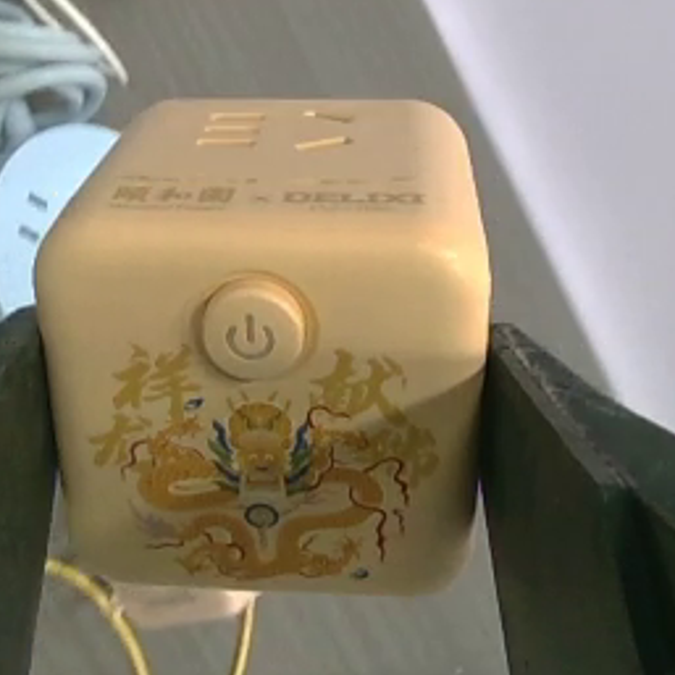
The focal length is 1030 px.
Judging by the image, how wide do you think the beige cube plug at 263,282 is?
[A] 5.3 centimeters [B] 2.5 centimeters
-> [A] 5.3 centimeters
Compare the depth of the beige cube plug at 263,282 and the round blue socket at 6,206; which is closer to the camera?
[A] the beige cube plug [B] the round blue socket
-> [A] the beige cube plug
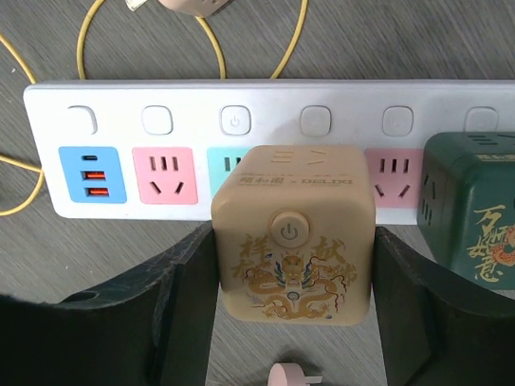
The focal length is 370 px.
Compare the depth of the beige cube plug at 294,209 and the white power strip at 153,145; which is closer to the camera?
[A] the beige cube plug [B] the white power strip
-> [A] the beige cube plug
